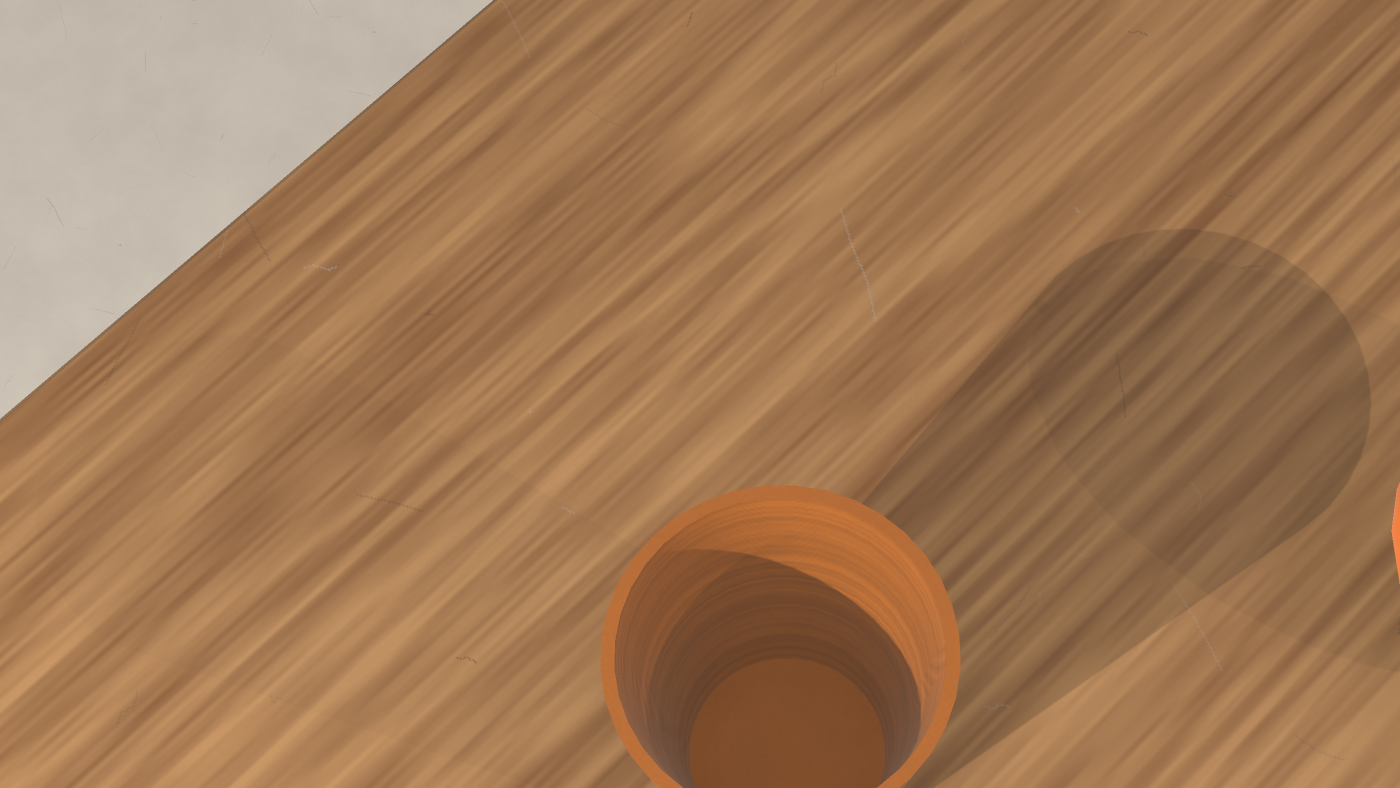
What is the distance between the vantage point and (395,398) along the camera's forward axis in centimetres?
64.7

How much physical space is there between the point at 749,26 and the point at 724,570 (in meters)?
0.19

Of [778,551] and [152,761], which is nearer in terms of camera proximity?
[778,551]

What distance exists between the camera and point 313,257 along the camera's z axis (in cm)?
66.5

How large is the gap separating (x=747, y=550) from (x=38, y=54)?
989mm

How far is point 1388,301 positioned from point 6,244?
3.078 ft

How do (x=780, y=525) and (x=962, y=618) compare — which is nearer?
(x=780, y=525)

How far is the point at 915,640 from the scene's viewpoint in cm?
55.2

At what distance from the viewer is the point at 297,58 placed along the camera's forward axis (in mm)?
1426

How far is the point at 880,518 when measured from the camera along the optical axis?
0.54 m

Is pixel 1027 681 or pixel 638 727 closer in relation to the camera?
pixel 638 727

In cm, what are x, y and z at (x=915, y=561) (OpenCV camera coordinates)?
(4.6, 3.6, 53.2)

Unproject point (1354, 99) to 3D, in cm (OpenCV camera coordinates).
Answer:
(17.6, -7.9, 66.7)

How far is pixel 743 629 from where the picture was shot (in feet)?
1.94

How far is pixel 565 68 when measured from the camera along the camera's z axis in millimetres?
683

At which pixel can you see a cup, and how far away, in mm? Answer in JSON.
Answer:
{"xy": [780, 646], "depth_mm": 604}

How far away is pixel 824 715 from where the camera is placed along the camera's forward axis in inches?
23.79

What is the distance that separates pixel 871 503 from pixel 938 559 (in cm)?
2.2
